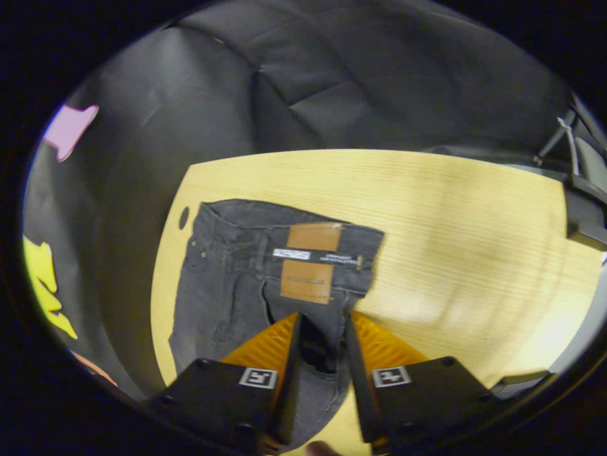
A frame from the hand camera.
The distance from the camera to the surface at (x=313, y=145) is 55.9 cm.
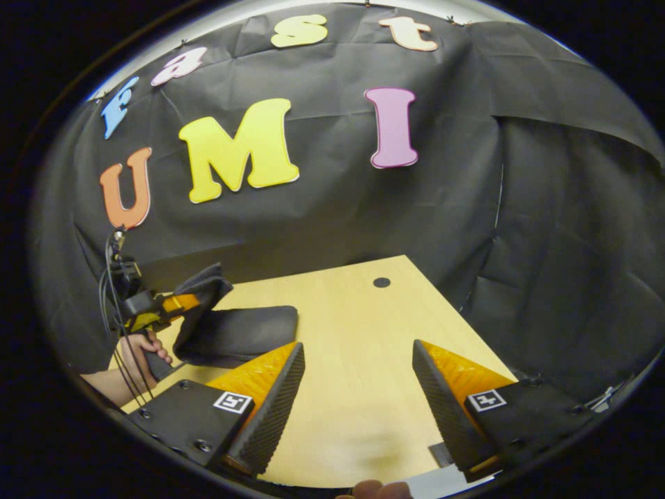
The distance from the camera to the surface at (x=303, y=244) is 74.7 cm.
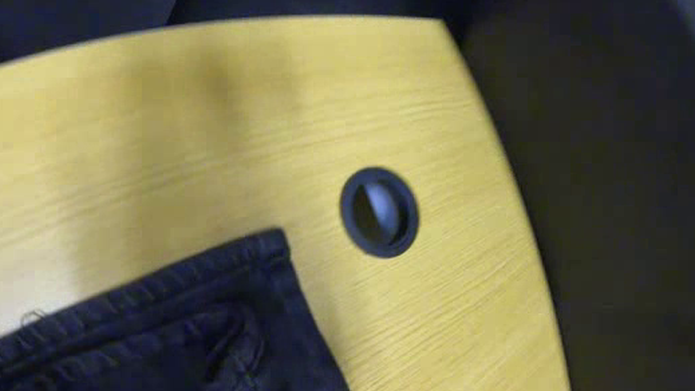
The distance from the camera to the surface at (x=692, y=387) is 20.6 cm.
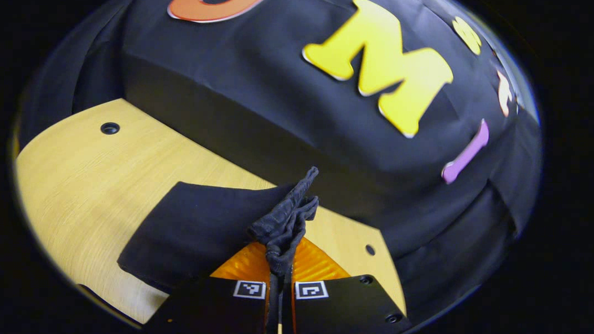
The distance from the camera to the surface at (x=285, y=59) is 29.4 cm.
